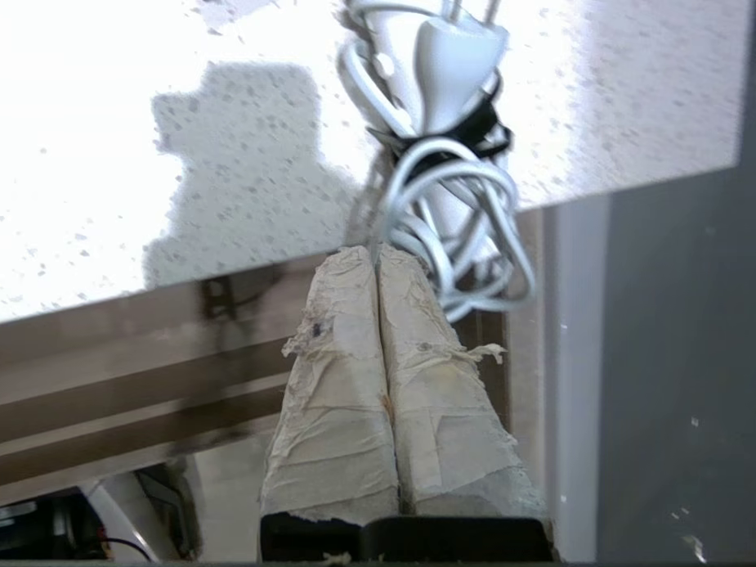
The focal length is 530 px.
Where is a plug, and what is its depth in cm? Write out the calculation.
Position in the image: (461, 46)
Endpoints: (416, 74), (492, 74)
Span in the image = 492 - 416 = 76 px
Real span: about 2.9 cm
Distance = focal length * real span / span in the image = 530 * 2.9 / 76 = 20.2 cm
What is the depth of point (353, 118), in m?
0.23
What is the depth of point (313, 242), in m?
0.24
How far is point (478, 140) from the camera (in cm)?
21.2
